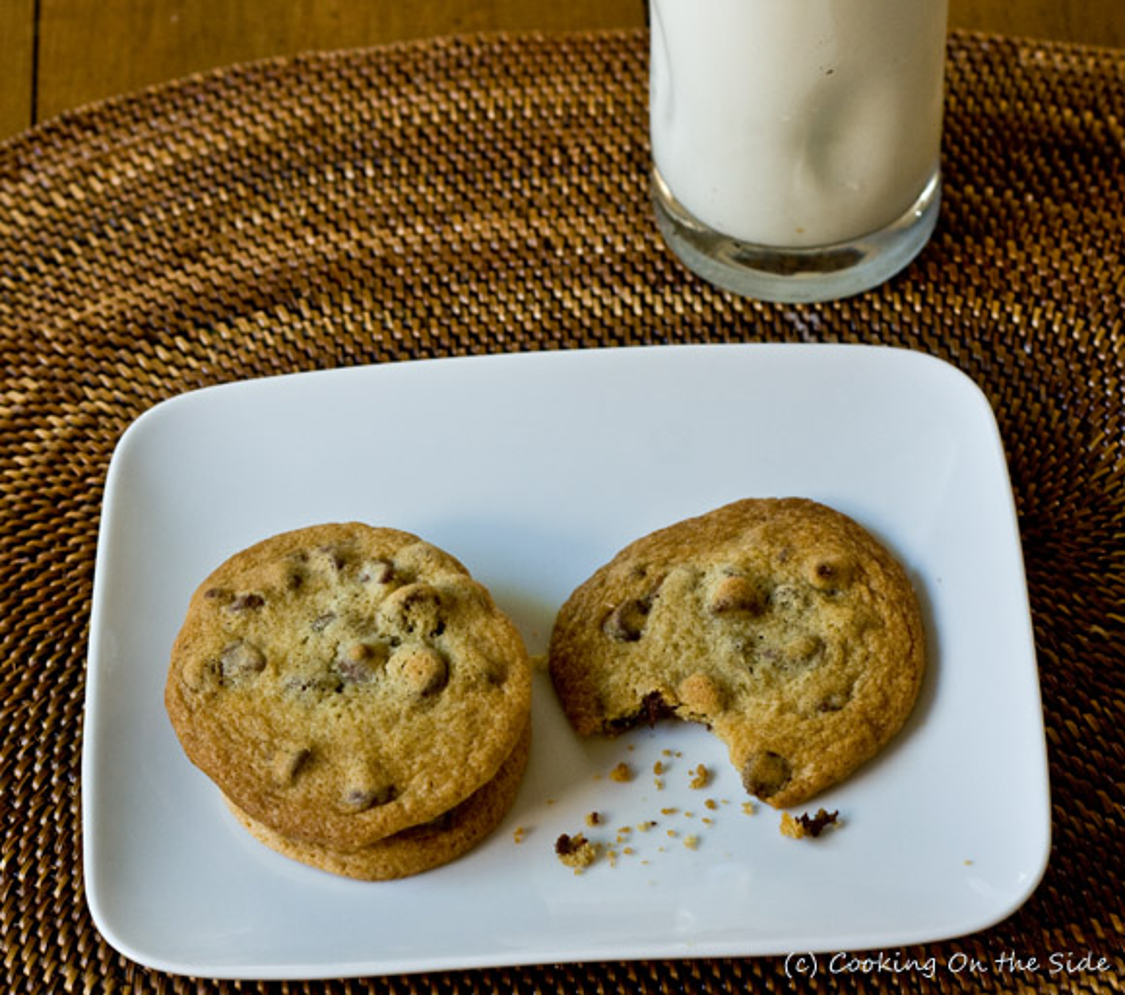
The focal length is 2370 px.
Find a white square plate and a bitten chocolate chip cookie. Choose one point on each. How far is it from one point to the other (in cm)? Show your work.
White square plate: pixel (534, 540), depth ≈ 54.2 cm
Bitten chocolate chip cookie: pixel (751, 642), depth ≈ 51.0 cm
Gap across the image ≈ 5.2 cm
Depth gap = 54.2 − 51.0 = 3.2 cm
Straight-line distance = √(gap across the image² + depth gap²) = √(5.2² + 3.2²) = 6.1 cm
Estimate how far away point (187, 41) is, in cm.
67.8
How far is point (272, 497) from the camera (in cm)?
55.0
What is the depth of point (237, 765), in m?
0.497
